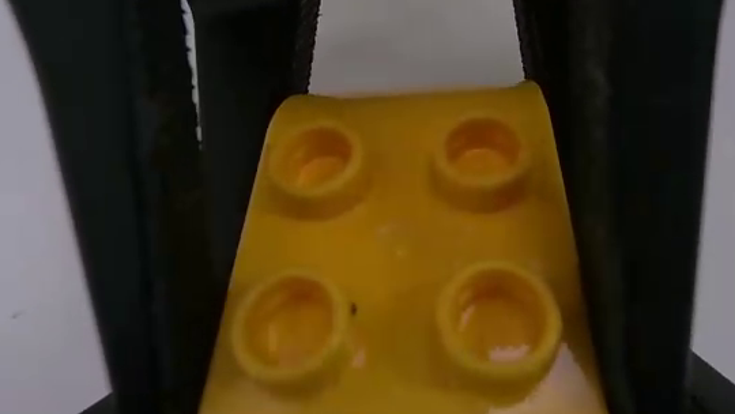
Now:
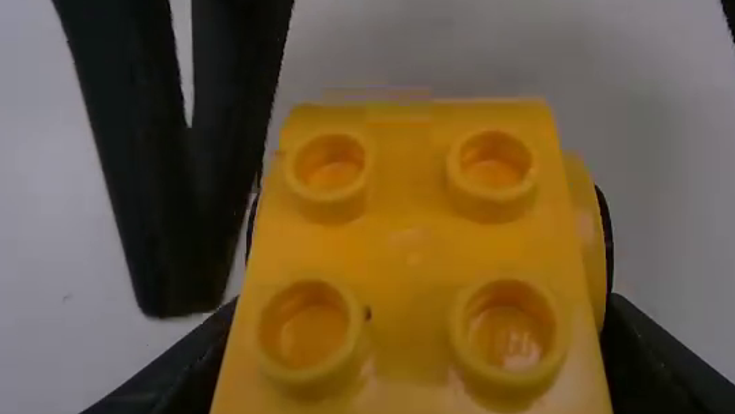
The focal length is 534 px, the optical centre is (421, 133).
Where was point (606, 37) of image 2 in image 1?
hidden
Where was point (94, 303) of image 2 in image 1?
[44, 327]
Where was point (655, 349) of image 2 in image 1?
on the gripper
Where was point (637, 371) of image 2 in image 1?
on the gripper
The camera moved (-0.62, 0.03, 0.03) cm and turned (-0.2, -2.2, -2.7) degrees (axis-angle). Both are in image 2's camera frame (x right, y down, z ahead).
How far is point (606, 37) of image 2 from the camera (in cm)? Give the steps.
Same point in image 1: hidden, so can't triangulate
Estimated depth ~ 16.0 cm
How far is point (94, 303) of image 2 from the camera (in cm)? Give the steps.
Same point in image 1: (44, 327)
Lens distortion: small
Corrected for the turn = (44, 327) rotated by (0.2, 2.2, 2.7) degrees = (66, 303)
Parallax in x = 66 - 94 = -28 px
Pixels from centre = 66 - 421 = -355 px
Depth = (focal length * move right - pixels from centre * move ahead) / parallax = (534 * (-0.62) - (-355) * 0.03) / (-28) = (-331.08 - (-10.65)) / (-28) = -320.43 / (-28) = 11.4 cm
